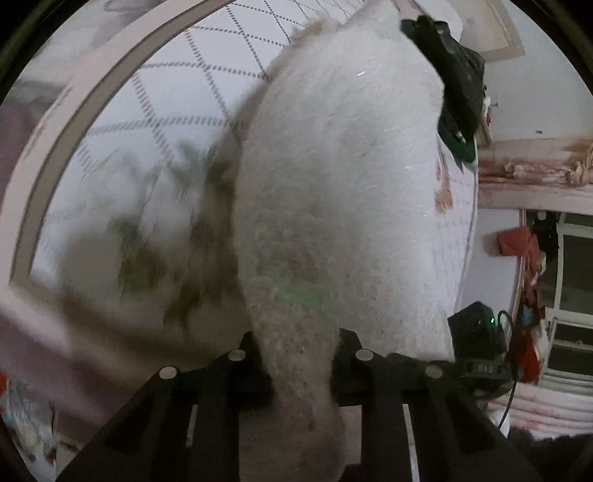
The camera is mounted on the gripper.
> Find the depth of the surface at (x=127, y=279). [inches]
5.0
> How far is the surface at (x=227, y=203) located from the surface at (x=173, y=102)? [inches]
3.8
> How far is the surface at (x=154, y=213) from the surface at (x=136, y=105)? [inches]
3.5
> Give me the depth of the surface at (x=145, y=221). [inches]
5.3
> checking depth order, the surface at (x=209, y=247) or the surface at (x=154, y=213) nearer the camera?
surface at (x=154, y=213)
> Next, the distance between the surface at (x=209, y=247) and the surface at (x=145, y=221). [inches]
2.1
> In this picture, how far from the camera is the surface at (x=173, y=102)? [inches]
5.4
